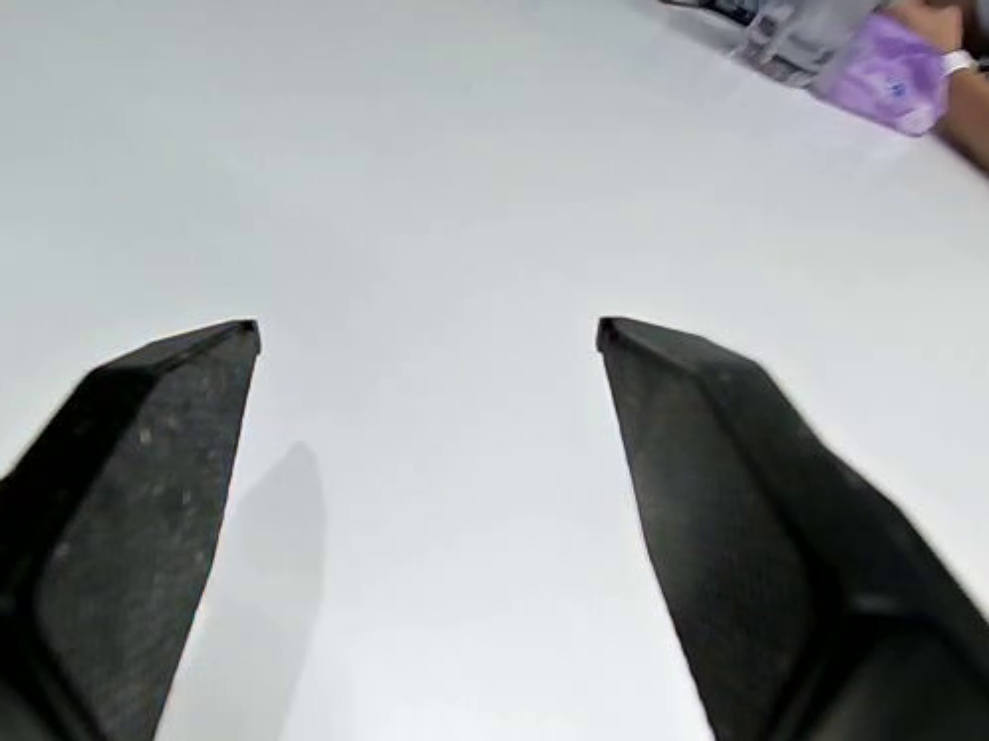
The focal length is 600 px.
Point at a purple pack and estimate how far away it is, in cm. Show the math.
Position in the image: (888, 68)
Edges: (865, 118), (918, 38)
Size in pixels = √((918 - 865)² + (118 - 38)²) = 96 px
Real size ≈ 9.0 cm
Distance from the camera = focal length · real size / size in pixels = 600 · 9.0 / 96 = 56.2 cm
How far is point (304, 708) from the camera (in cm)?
12.7
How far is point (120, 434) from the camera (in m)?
0.06
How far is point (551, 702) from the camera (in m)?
0.14
